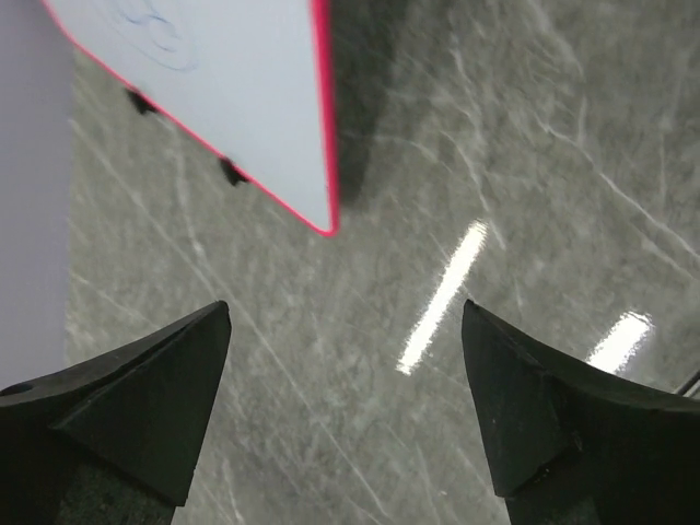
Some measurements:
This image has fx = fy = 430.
Q1. How far from the camera would you say point (22, 102) is?
a. 518 mm b. 271 mm
A1. a

Q2. Out of point (200, 228) and point (454, 435), which is closer in?
a. point (200, 228) b. point (454, 435)
A2. b

Q3. Compute the norm of the vector from point (200, 228) to point (346, 280).
a. 689 mm b. 196 mm c. 1291 mm d. 368 mm
A3. b

Q4. Does the camera see point (468, 65) from a shorter distance than point (279, 89)?
a. No b. Yes
A4. a

Q5. Compute the depth of point (38, 47) in camera coordinates.
a. 1147 mm b. 502 mm c. 759 mm d. 332 mm
A5. b

Q6. In this picture, how far from the camera is point (346, 280)?
a. 393 mm b. 759 mm
A6. a

